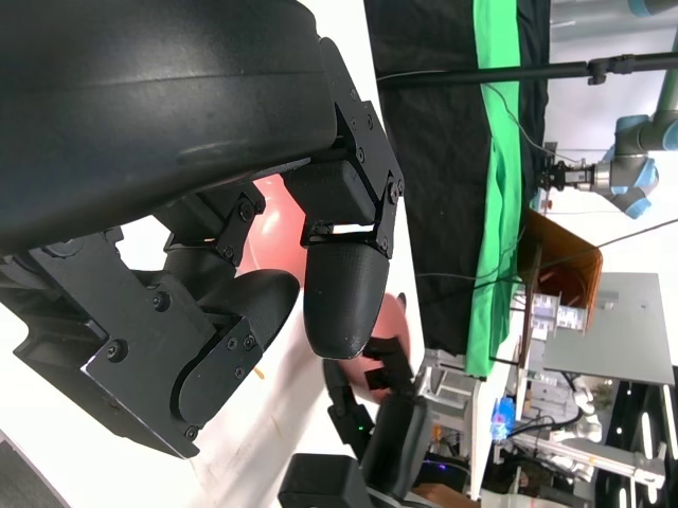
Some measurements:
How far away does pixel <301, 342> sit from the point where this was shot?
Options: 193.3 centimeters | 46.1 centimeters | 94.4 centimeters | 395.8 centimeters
46.1 centimeters
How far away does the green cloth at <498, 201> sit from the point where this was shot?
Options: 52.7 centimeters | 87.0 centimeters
87.0 centimeters
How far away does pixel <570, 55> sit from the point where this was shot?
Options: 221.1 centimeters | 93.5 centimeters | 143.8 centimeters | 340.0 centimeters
143.8 centimeters
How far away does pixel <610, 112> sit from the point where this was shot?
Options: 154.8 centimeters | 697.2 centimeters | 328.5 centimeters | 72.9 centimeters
154.8 centimeters
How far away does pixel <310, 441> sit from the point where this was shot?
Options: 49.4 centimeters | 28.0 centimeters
49.4 centimeters
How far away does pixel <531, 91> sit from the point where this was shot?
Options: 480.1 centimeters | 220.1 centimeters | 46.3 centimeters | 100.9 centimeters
100.9 centimeters
